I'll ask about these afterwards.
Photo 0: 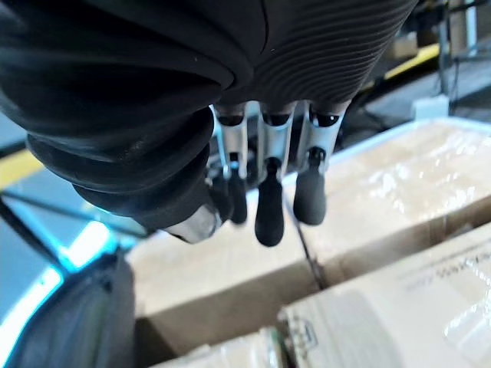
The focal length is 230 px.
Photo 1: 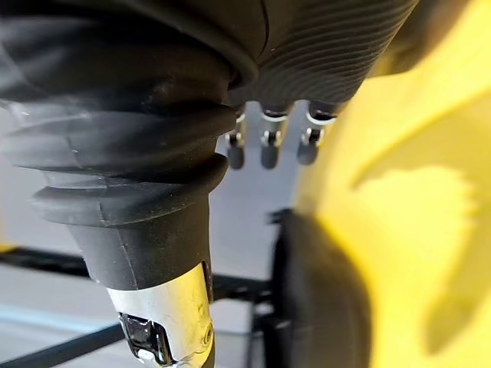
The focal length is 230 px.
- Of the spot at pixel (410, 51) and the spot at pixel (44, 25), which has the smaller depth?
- The spot at pixel (44, 25)
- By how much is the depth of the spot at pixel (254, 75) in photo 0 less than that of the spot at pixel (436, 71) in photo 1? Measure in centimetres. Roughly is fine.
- 8 centimetres
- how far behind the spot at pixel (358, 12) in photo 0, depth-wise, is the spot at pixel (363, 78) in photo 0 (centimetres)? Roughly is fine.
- 2 centimetres
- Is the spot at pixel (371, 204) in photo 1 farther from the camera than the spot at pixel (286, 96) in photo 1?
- Yes
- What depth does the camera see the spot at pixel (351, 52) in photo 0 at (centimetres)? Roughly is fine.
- 6 centimetres
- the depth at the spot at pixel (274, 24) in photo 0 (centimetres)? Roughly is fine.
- 5 centimetres
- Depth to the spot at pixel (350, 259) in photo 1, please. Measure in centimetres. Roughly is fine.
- 18 centimetres
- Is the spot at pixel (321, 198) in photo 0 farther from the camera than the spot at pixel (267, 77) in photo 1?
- Yes
